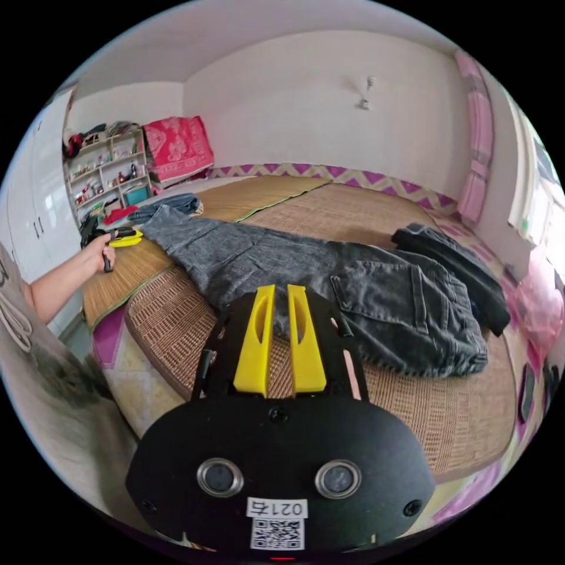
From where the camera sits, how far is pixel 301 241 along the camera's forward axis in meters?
0.401

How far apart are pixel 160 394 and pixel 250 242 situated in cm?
35.9

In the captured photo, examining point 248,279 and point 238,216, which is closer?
point 248,279

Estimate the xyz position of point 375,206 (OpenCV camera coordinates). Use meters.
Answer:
(0.495, -0.449, 0.793)

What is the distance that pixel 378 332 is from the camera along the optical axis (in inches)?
7.90

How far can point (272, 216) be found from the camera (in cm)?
57.4

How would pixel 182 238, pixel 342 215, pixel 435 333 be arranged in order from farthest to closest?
pixel 342 215 > pixel 182 238 > pixel 435 333

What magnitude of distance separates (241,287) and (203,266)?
0.414 feet

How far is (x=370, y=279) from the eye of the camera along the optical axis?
10.78 inches

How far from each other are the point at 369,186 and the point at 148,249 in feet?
5.613

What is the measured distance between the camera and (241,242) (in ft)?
1.325

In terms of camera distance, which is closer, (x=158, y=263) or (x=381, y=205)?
(x=158, y=263)

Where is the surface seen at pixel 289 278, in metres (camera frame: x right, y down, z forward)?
(0.007, -0.018, 0.299)

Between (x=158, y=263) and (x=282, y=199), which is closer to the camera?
(x=158, y=263)

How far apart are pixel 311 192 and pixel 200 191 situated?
866 mm

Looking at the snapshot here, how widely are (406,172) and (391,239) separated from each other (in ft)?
4.452

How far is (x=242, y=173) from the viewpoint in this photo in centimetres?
178.4

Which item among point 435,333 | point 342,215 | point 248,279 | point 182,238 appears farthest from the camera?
point 342,215

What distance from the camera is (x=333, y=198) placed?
85.0 cm

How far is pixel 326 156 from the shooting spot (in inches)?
51.38

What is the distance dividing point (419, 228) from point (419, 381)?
0.430 m

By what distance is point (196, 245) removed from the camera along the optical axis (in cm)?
39.1

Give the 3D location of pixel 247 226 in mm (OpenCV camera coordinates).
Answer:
(-114, -180, 470)
